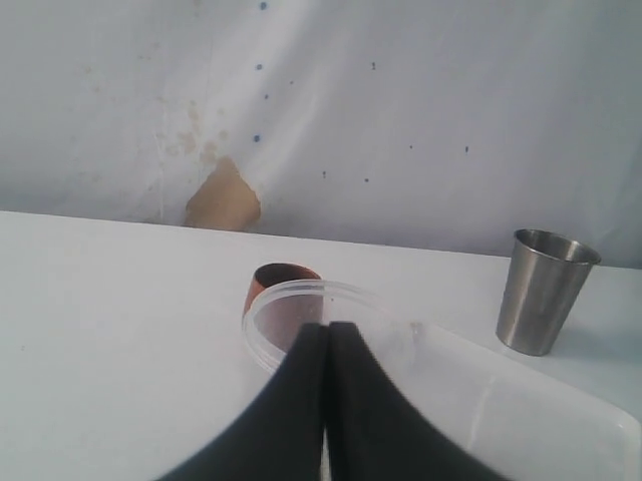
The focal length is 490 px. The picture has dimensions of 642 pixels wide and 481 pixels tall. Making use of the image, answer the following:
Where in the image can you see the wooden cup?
(287, 276)

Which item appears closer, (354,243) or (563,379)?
(563,379)

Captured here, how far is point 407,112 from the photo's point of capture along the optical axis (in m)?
0.718

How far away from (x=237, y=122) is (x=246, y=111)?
0.79 inches

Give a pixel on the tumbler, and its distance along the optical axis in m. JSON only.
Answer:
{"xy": [541, 291], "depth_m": 0.500}

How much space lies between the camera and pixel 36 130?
0.665 m

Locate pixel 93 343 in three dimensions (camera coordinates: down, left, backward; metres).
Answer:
(0.110, 0.198, -0.437)

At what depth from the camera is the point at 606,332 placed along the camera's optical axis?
1.975ft

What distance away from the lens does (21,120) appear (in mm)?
658

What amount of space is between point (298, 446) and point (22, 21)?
708 mm

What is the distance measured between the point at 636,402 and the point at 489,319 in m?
0.162

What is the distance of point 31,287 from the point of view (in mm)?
505

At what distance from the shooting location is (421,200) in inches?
30.50

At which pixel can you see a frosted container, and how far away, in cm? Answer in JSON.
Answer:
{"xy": [263, 312], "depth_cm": 30.0}

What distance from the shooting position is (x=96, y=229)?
653 mm

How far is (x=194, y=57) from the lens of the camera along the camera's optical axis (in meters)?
0.656

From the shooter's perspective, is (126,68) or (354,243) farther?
(354,243)

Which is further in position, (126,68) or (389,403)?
(126,68)

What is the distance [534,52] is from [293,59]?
34.2cm

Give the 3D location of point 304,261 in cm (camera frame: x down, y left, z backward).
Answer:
(5.7, 2.0, -66.3)
